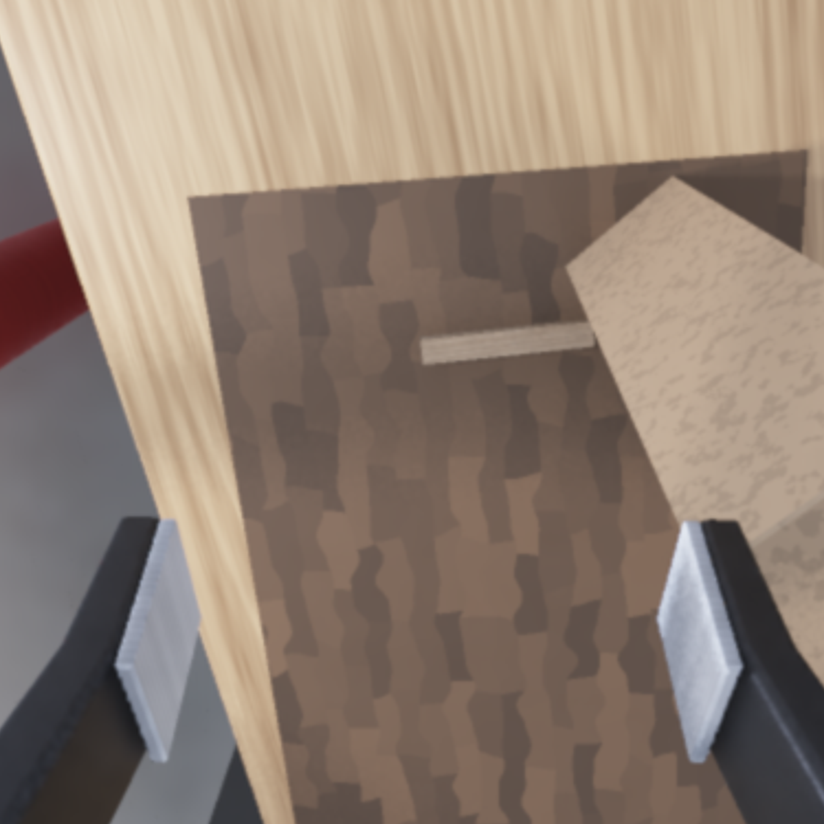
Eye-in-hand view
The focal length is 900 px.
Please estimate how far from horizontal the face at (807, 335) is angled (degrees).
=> about 90 degrees
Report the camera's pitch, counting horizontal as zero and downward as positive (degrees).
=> about 68 degrees
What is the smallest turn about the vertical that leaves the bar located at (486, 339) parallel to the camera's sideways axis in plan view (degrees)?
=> about 8 degrees
